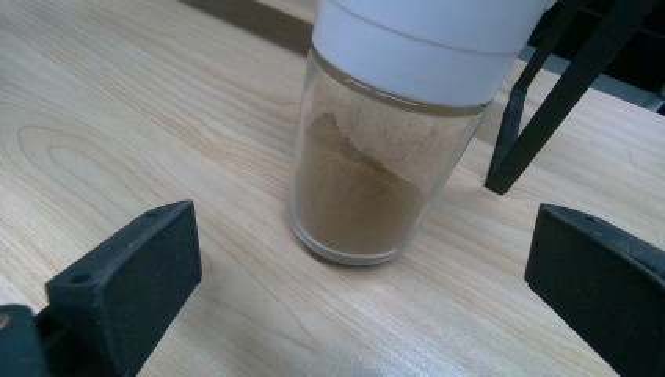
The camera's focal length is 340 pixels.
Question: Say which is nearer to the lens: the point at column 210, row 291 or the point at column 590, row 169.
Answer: point at column 210, row 291

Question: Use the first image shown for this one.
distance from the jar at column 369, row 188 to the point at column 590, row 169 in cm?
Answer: 14.7

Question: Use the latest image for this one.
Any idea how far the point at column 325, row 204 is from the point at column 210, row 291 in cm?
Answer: 3.4

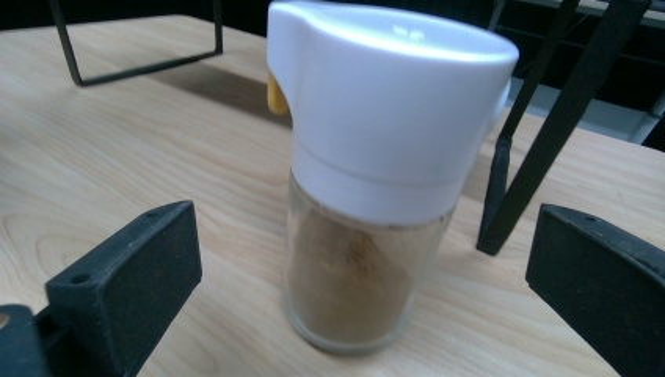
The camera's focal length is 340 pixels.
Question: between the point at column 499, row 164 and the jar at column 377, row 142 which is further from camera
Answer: point at column 499, row 164

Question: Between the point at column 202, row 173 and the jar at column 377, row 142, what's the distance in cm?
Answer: 11.9

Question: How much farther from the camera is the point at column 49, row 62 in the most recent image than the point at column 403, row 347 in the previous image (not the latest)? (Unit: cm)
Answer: 16.0

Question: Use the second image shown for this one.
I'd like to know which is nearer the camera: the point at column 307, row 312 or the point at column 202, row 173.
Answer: point at column 307, row 312

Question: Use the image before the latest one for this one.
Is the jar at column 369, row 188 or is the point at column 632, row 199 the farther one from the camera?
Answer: point at column 632, row 199

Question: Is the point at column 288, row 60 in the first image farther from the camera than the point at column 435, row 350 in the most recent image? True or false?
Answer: True.

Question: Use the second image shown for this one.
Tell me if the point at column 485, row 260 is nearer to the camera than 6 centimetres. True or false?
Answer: False.

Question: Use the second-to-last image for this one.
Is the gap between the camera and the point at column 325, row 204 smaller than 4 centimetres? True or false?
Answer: False.

